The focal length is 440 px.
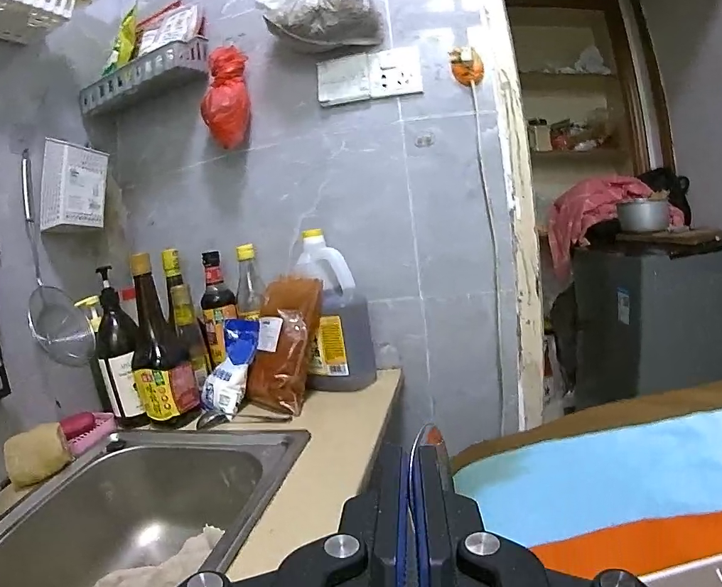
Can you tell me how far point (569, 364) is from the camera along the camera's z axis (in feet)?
5.187

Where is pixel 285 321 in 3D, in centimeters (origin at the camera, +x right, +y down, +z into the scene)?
(-11.1, 4.0, 63.7)

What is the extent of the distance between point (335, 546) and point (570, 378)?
174.1 centimetres

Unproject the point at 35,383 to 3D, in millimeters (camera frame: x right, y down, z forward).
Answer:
(-529, 121, 549)

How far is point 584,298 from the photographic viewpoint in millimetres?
1388

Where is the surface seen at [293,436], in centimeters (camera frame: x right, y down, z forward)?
(-8.9, 18.1, 53.6)

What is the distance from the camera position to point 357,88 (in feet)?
2.223

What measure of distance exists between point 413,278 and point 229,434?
380 mm

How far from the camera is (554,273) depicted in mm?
1769

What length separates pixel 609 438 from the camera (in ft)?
1.234

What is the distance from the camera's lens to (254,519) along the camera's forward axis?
0.368 meters

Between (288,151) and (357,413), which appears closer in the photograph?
(357,413)

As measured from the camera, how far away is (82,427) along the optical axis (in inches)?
22.89

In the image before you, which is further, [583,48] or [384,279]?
[583,48]

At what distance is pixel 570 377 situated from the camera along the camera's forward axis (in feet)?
5.173

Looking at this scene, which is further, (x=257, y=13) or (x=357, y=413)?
(x=257, y=13)

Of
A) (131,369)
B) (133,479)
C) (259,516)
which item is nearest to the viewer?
(259,516)

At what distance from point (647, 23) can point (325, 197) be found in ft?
5.932

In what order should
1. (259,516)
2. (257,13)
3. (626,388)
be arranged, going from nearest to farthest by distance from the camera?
(259,516)
(257,13)
(626,388)

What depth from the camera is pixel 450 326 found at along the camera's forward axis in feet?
2.371

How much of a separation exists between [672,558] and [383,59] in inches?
29.83

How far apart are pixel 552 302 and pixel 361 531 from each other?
6.176 feet

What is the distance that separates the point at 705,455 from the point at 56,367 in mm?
894
